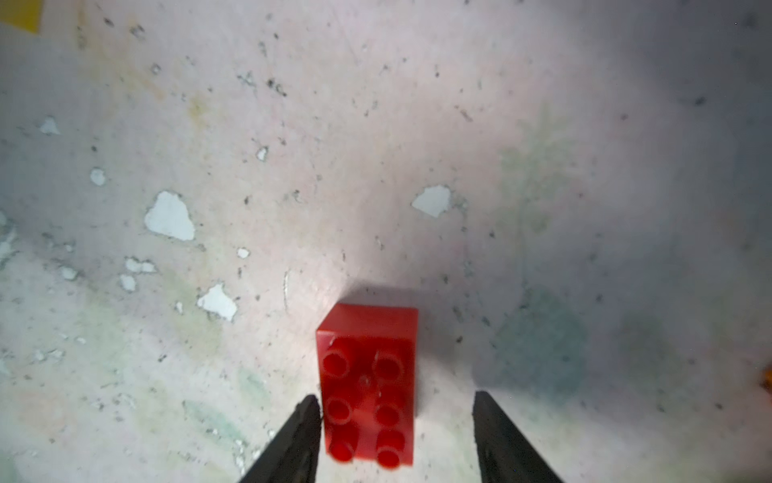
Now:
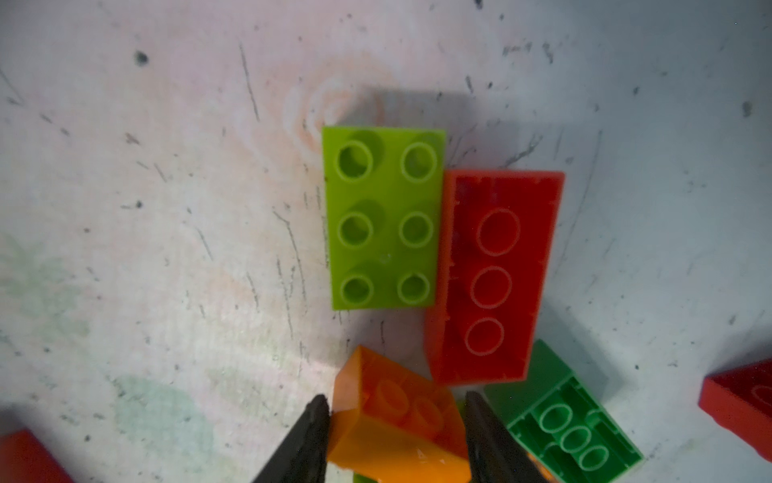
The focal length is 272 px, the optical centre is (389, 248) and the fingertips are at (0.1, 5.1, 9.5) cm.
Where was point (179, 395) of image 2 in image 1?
[578, 330]
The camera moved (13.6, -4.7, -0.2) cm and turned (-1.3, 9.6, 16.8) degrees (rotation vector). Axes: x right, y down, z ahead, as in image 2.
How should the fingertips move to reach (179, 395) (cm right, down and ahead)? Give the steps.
Same point in image 1: (578, 330)
Lens distortion: small
With the camera's turn undone = (578, 330) rotated by (1.3, -9.6, -16.8) degrees = (529, 270)
Shift in x = 529 - 179 = 350 px
Pixels from centre = 529 - 389 = 140 px
Depth = (focal length · move right - pixels from centre · move ahead) / shift = (272 · 13.6 - 140 · (-0.2)) / 350 = (3699.2 - (-28)) / 350 = 3727.2 / 350 = 10.6 cm
Right of the camera ≈ -8.2 cm
Down from the camera ≈ 5.3 cm
Offset = (right, down, depth) - fingertips = (-8.2, 5.3, 10.6) - (0.1, 5.1, 9.5) = (-8.3, 0.2, 1.1) cm
Between the fingers? no
